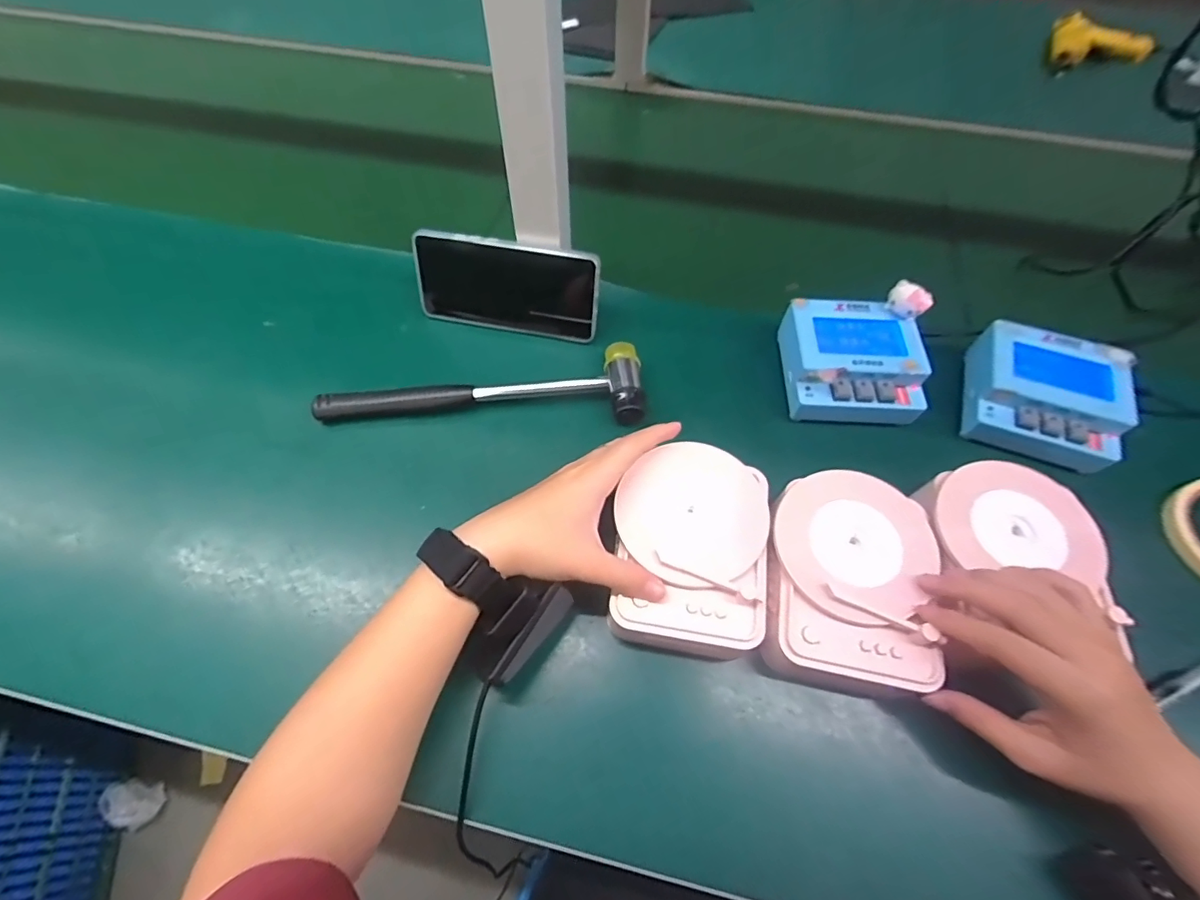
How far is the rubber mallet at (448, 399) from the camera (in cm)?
44.6
